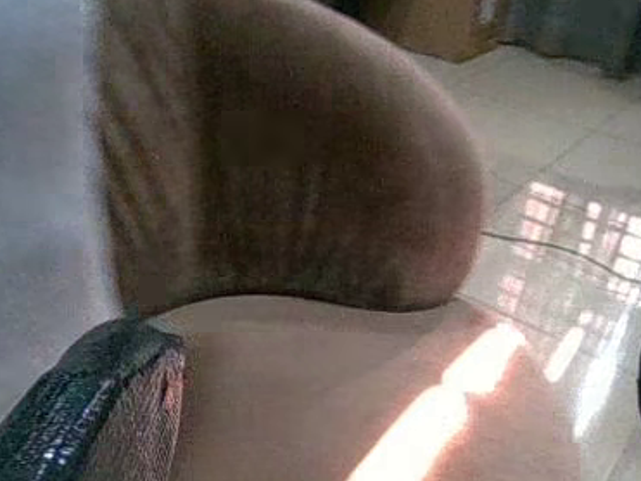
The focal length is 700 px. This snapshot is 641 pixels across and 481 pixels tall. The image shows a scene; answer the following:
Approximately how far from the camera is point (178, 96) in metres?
0.701

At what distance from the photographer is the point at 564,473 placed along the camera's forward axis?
0.567m

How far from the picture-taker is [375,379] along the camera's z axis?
0.607 m

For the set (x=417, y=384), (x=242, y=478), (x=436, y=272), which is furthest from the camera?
(x=436, y=272)

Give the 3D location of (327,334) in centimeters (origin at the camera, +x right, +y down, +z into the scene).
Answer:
(0.7, 9.0, 66.4)

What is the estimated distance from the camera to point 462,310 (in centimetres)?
73.7

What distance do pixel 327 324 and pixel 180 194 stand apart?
197 millimetres

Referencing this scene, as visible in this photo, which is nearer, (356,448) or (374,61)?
(356,448)

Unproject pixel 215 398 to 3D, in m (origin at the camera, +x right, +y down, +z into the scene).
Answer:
(-0.085, 0.129, 0.567)

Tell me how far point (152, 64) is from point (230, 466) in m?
0.393

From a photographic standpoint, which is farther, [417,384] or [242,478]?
[417,384]

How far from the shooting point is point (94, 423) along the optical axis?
7.0 centimetres

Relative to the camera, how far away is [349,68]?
2.238 ft

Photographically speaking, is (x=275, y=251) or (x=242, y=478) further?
(x=275, y=251)

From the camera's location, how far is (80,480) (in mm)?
65

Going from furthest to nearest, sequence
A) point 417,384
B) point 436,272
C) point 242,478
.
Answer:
point 436,272 > point 417,384 > point 242,478

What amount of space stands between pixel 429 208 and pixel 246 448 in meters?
0.306

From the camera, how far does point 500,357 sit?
67.4 centimetres

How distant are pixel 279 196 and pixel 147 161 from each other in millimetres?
131

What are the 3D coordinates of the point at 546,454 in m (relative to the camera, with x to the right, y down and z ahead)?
(0.191, 0.181, 0.572)

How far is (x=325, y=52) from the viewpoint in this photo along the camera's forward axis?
685 mm

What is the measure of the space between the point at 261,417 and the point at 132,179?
280mm

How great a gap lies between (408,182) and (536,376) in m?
0.226
